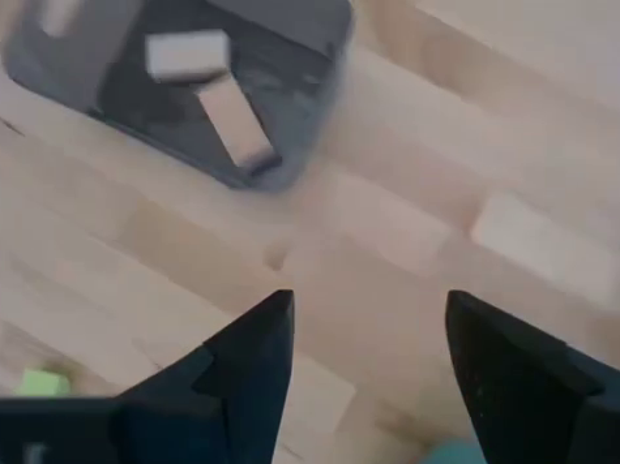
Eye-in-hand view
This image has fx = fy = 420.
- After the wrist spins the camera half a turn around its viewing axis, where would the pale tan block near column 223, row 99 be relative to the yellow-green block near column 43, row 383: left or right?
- Left
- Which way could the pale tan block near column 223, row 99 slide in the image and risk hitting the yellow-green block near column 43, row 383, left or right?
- Left
